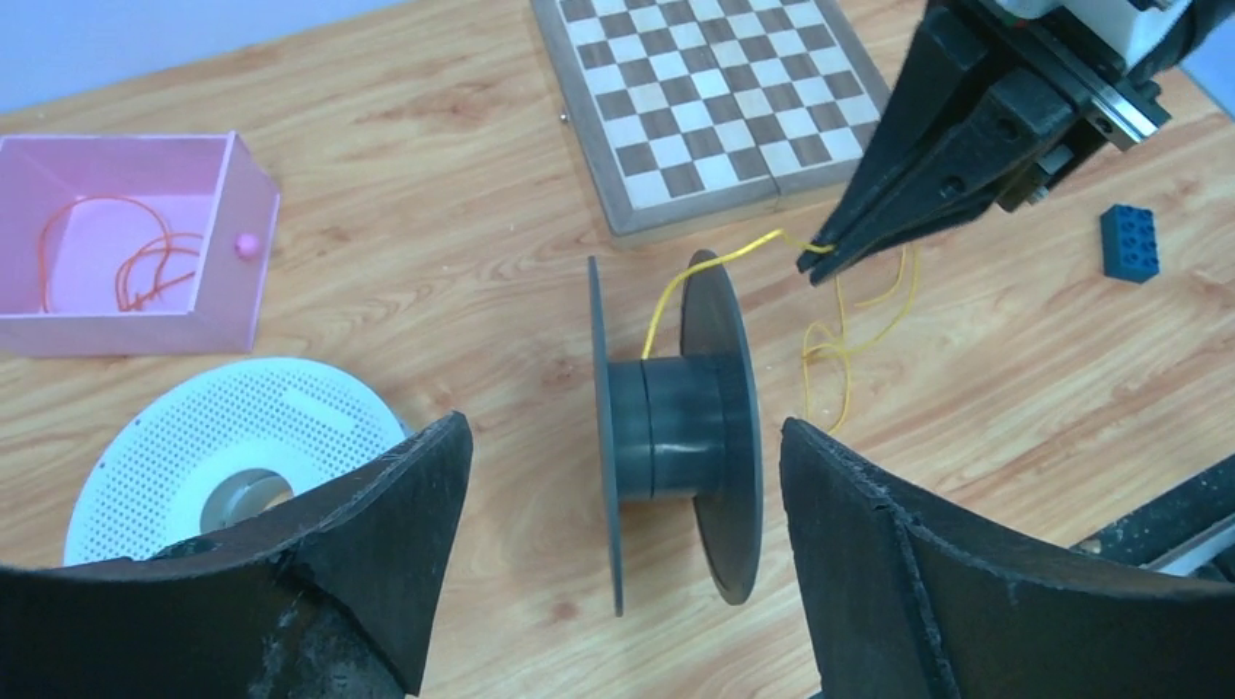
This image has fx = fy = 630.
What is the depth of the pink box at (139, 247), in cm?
47.2
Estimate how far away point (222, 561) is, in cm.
6.5
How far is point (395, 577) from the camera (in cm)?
10.0
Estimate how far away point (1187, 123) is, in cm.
59.7
